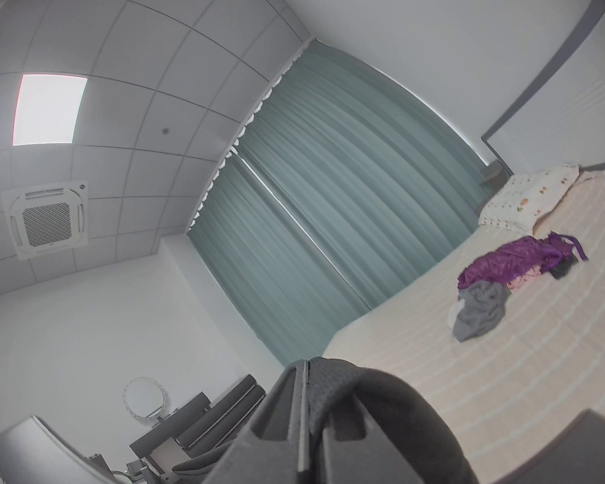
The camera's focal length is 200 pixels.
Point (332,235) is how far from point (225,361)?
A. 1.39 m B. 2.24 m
B
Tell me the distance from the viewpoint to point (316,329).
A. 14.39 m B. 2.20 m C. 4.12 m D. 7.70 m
B
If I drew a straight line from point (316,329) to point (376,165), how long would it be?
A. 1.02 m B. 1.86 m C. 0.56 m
B
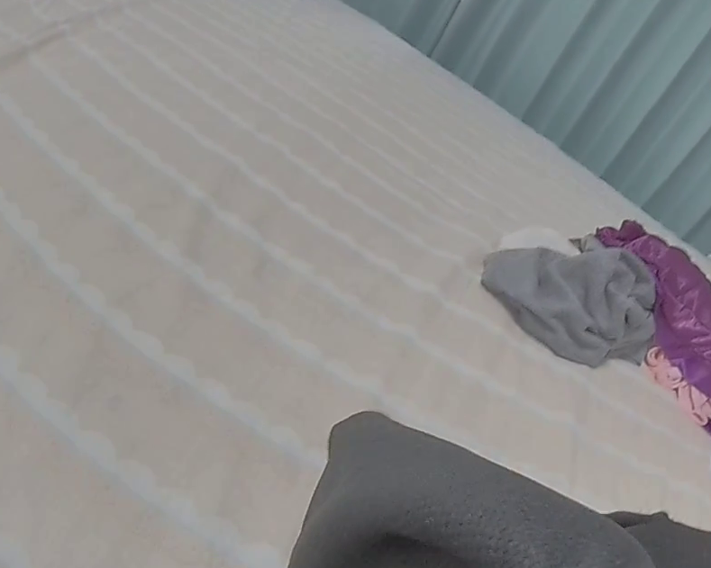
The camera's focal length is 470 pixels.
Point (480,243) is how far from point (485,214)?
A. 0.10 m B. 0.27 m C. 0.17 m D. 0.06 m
A
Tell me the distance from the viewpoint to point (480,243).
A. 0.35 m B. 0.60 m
B
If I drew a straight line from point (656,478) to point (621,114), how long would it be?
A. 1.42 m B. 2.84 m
A
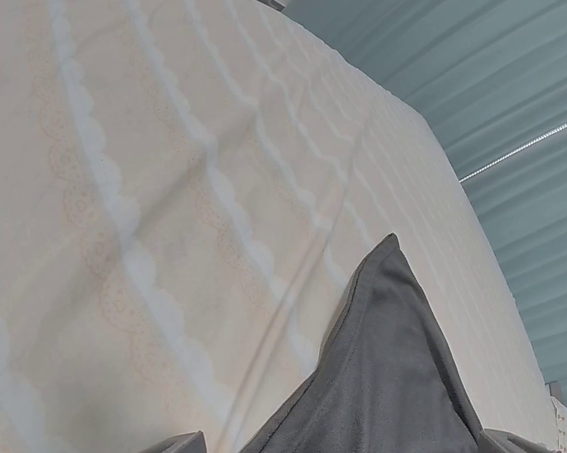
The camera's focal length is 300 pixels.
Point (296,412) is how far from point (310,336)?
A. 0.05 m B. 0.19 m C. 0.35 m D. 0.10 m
A
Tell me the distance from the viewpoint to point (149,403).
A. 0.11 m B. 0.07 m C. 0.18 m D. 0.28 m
A
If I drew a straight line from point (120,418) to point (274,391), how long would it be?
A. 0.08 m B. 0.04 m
A
